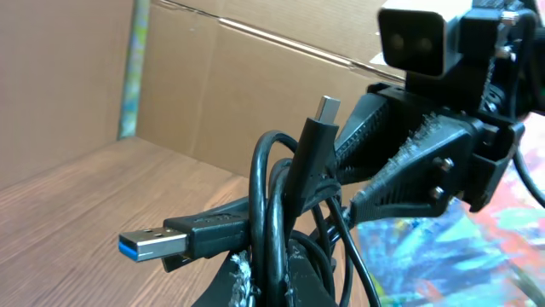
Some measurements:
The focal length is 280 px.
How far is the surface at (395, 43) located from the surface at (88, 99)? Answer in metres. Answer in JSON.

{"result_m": 0.777}

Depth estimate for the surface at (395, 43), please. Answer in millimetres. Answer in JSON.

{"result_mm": 172}

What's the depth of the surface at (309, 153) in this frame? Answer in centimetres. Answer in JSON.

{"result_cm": 7.9}

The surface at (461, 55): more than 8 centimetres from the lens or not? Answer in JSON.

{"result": true}

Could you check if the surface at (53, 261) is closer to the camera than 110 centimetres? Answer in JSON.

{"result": true}

